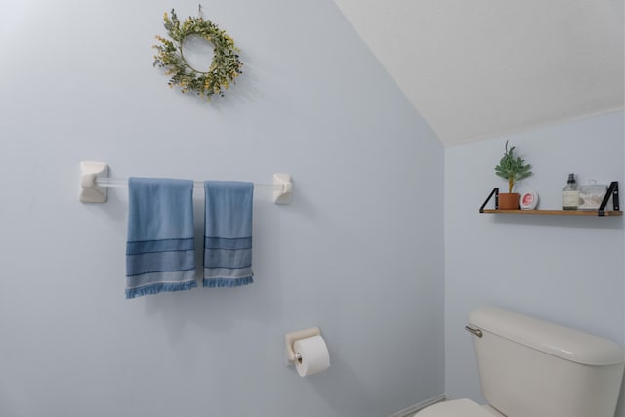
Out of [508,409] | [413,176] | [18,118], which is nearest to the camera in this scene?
[18,118]

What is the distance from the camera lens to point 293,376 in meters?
1.22

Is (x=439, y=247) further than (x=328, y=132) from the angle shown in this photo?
Yes

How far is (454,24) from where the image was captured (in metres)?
1.12

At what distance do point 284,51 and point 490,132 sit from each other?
1.09 m

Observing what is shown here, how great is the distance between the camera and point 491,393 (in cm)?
119

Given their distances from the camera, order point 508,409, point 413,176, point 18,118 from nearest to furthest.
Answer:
point 18,118
point 508,409
point 413,176

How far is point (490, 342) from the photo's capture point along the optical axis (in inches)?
46.6

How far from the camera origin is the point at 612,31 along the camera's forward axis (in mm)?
899

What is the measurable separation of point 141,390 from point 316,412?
0.75 meters

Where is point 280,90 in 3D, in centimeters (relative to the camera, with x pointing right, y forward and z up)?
(-14, 120, 51)

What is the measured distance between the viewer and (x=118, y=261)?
3.10ft

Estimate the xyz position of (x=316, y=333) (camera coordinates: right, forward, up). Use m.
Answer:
(0.02, 1.23, -0.55)

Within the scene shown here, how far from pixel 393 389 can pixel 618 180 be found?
135 cm

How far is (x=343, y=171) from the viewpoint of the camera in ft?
4.39

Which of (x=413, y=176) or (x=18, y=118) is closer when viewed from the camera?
(x=18, y=118)

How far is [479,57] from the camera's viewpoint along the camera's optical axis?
1.17 metres

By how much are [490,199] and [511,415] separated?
94cm

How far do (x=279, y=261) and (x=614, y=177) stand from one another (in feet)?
4.30

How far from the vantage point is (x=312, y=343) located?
1.14m

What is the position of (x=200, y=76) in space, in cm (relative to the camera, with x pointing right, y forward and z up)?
(-42, 103, 49)

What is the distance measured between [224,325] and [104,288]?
1.41 ft

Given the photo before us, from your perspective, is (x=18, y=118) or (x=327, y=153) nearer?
(x=18, y=118)
